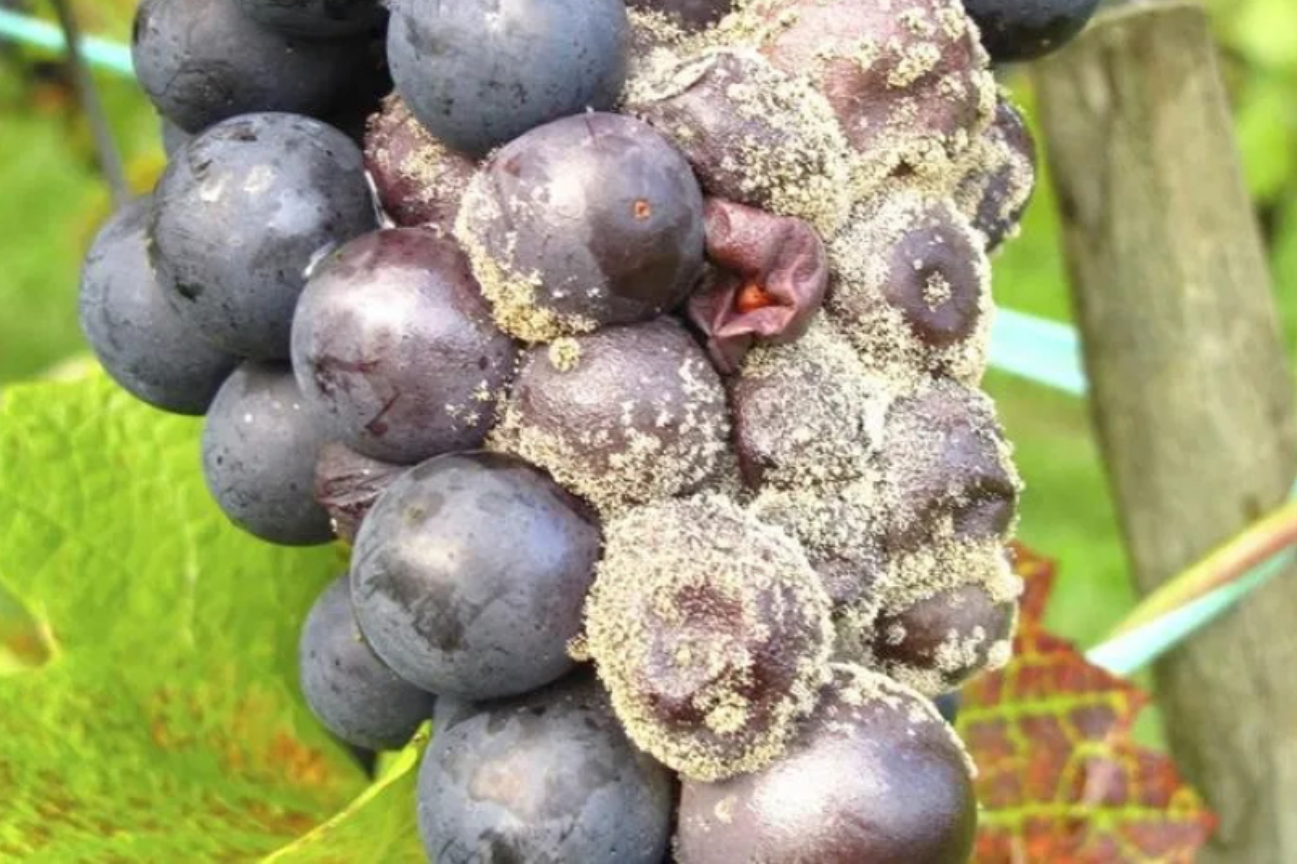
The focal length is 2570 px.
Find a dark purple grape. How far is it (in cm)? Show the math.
Pixel: (708, 635)
Endpoints: (672, 503), (745, 771)
Apparent size = √((745 − 672)² + (771 − 503)²) = 278 px
Real size ≈ 1.7 cm
Depth = focal length × real size / apparent size = 2570 × 1.7 / 278 = 15.7 cm
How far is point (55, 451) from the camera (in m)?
0.213
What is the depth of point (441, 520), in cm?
15.5
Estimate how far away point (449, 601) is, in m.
0.154
